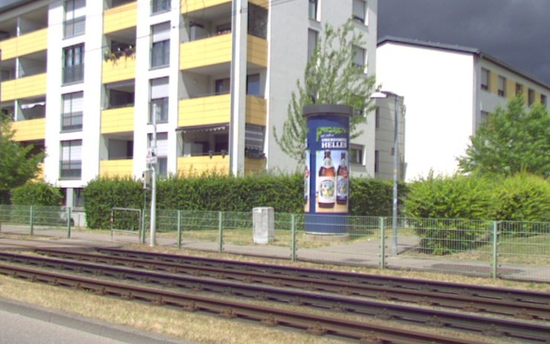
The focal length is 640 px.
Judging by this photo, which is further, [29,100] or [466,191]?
[29,100]

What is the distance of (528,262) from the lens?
1461 cm

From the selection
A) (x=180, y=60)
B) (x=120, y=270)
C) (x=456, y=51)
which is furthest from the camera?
(x=456, y=51)

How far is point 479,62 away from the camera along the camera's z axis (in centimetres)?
4115

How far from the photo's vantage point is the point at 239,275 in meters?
12.6

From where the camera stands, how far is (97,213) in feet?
97.5

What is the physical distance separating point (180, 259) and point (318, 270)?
13.7ft

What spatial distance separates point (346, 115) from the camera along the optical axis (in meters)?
19.7

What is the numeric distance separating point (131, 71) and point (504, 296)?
87.4 ft

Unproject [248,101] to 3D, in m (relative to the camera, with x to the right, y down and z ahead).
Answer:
(-1.23, -3.14, 29.45)

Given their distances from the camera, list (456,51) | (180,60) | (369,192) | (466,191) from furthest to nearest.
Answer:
(456,51), (180,60), (369,192), (466,191)

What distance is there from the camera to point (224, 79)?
3253 centimetres

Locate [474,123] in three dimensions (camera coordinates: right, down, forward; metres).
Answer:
(12.44, -2.90, 40.41)

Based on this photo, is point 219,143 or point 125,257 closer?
point 125,257

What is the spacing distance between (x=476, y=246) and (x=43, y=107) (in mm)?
34024

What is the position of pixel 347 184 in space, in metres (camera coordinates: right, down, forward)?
(2.19, 0.38, 19.61)

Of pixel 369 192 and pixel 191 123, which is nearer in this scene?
pixel 369 192

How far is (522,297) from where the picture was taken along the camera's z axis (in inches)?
416

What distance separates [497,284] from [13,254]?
36.7 feet

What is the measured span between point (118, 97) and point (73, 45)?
389 centimetres

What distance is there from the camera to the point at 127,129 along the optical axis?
3371 centimetres

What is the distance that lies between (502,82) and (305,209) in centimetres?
2795

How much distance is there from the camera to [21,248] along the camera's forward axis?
17626mm
